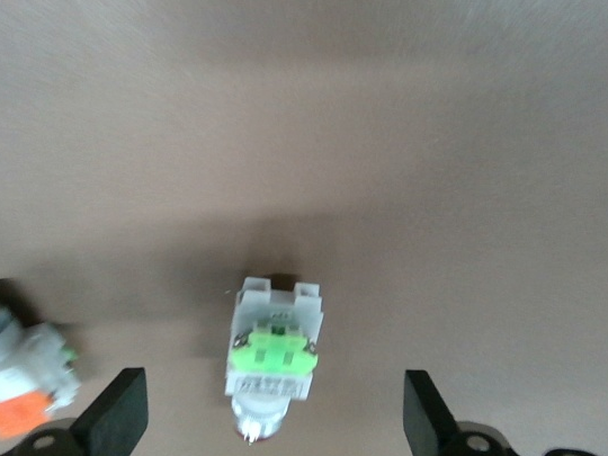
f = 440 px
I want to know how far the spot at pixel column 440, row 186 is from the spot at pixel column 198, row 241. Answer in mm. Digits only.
105
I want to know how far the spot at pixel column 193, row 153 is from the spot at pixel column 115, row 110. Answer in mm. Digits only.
31
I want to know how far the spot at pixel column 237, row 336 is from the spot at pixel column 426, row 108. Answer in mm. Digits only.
120
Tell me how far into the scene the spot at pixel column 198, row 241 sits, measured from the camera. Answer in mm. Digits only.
185
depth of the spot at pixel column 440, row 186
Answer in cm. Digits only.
18.5
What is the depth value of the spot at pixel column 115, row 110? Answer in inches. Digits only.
6.2
